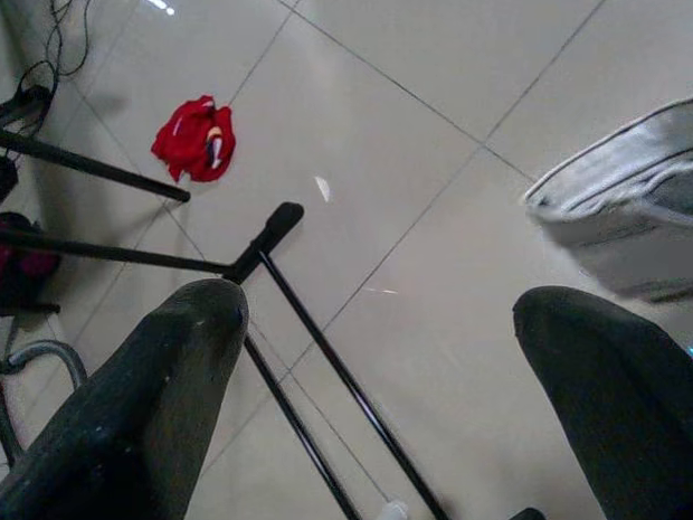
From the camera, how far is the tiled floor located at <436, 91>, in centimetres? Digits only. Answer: 82.8
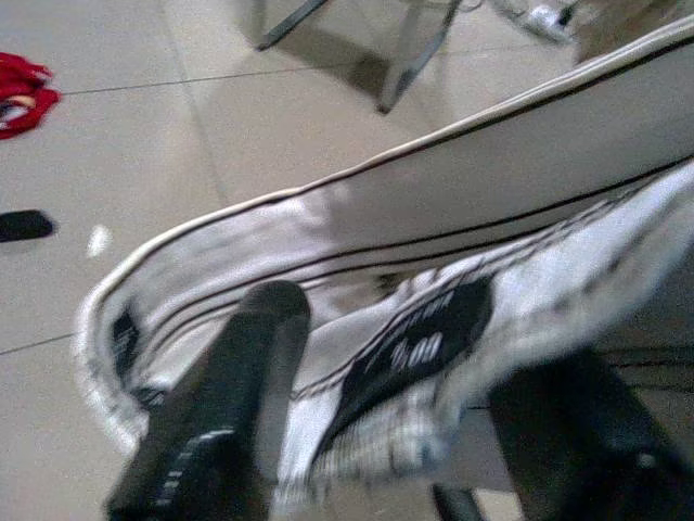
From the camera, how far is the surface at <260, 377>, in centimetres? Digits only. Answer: 6.6
